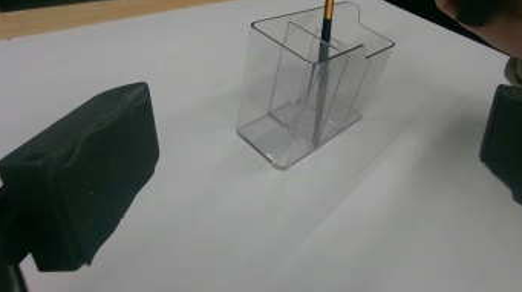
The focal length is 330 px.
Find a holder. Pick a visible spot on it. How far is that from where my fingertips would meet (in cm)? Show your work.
Where the fingertips would meet: at (310, 94), depth ≈ 10.8 cm
Holder: at (305, 94), depth ≈ 22.1 cm
Ahead = object depth - fingertip depth = 22.1 - 10.8 = 11.3 cm
Right of the fingertips ≈ 0.2 cm
Down from the fingertips ≈ -0.5 cm
Total distance = √(ahead² + right² + down²) = √(11.3² + 0.2² + (-0.5)²) = 11.3 cm
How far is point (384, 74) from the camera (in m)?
0.44
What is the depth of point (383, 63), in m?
0.30
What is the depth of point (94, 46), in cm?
34.6
